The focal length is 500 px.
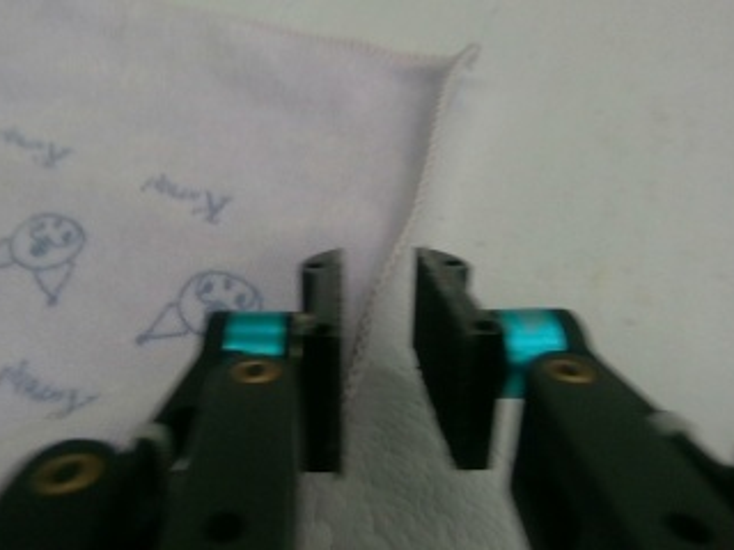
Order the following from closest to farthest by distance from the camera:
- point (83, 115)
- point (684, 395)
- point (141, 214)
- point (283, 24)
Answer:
point (684, 395)
point (141, 214)
point (83, 115)
point (283, 24)

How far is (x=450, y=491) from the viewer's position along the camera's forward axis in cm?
10.3

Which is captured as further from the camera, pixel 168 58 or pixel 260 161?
pixel 168 58

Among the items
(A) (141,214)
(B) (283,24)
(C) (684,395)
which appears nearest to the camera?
(C) (684,395)

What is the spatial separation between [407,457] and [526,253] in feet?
0.20

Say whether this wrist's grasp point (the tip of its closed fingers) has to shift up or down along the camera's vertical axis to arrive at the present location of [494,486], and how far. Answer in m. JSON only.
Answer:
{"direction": "down", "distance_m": 0.034}

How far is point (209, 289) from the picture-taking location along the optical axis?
12.5 centimetres

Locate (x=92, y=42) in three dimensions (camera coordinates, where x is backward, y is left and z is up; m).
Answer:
(-0.177, 0.102, 0.087)

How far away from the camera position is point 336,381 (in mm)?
76

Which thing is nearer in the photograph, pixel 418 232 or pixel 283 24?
pixel 418 232

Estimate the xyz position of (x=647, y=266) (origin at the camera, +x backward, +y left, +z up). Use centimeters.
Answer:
(-13.4, -7.2, 0.2)

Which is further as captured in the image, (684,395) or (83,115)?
(83,115)

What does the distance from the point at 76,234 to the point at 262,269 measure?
54 millimetres

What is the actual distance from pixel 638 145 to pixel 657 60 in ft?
0.14

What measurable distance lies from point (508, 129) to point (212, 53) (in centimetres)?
10.6

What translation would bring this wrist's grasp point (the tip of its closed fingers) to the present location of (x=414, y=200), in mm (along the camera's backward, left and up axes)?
(-30, -13, 27)

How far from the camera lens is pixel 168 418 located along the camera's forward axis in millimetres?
64

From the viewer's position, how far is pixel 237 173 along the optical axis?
0.15 m

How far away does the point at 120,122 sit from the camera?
0.15 metres

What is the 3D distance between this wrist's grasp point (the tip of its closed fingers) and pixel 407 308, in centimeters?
1.4

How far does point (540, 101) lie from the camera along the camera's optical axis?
0.17 m

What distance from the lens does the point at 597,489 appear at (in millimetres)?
53

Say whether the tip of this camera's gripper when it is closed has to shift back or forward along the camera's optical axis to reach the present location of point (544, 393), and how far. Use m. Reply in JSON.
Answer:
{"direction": "back", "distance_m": 0.046}

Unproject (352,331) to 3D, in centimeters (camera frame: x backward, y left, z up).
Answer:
(-11.6, 0.4, -1.3)

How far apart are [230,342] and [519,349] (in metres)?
0.04

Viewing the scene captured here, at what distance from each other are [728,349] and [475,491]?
7.0 cm

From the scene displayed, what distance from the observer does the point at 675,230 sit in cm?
14.0
